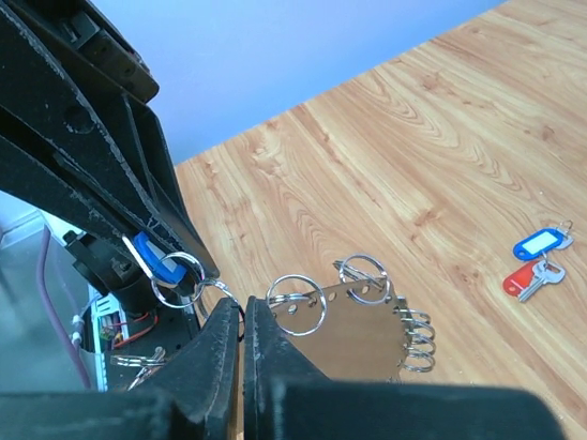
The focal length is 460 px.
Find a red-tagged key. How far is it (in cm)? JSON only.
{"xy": [518, 278], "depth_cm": 43.4}
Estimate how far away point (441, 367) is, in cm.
40.9
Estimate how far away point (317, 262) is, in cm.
52.8
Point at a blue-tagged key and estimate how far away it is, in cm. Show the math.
Location: (551, 238)
Edge pixels: (514, 252), (568, 233)
Size in pixels = √((568 - 514)² + (252 - 233)²) = 57 px
True size ≈ 5.3 cm
Depth = focal length · true size / size in pixels = 460 · 5.3 / 57 = 42.8 cm
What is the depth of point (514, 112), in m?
0.572
